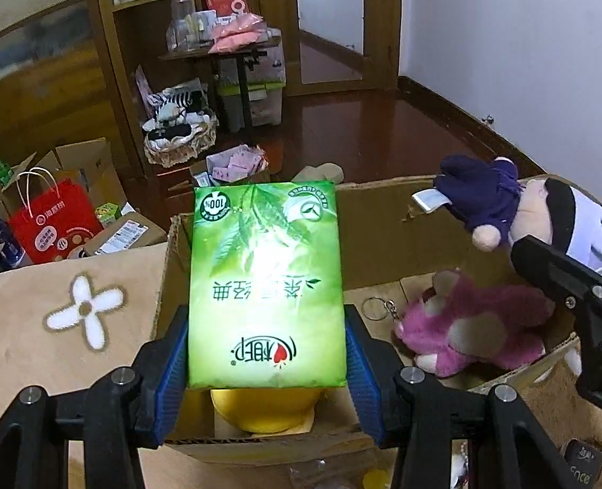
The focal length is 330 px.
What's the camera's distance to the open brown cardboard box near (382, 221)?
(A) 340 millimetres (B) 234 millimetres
(B)
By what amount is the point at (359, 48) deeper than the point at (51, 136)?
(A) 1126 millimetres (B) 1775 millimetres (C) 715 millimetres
(C)
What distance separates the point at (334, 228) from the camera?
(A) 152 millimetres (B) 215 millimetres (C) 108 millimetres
(C)
